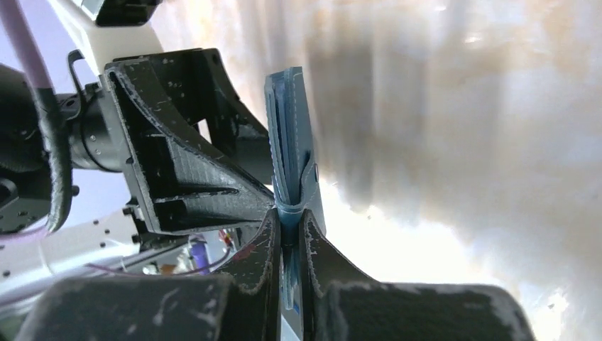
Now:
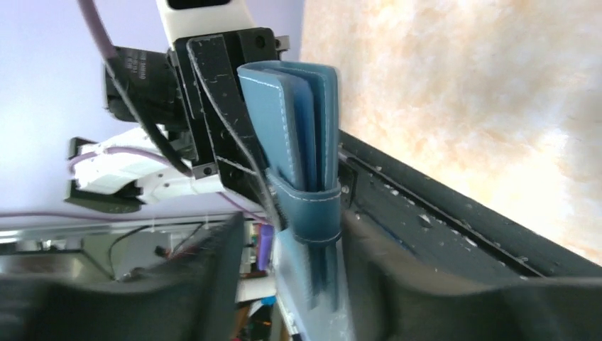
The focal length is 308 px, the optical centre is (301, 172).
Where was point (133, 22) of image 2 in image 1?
out of view
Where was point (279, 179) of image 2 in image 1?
moved
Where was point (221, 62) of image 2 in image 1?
moved
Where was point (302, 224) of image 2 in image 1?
moved
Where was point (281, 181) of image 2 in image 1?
moved
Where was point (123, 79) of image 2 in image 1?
moved
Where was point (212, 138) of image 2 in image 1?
moved
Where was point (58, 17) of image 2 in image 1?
out of view
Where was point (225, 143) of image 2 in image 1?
moved
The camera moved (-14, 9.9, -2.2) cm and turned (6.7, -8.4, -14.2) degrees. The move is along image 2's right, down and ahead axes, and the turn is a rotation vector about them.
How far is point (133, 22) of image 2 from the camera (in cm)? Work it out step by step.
In image 1: out of view, so can't triangulate
Estimated depth: about 65.2 cm
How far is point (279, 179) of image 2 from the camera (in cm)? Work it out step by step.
In image 1: it moved, so can't triangulate
Estimated depth: about 12.7 cm
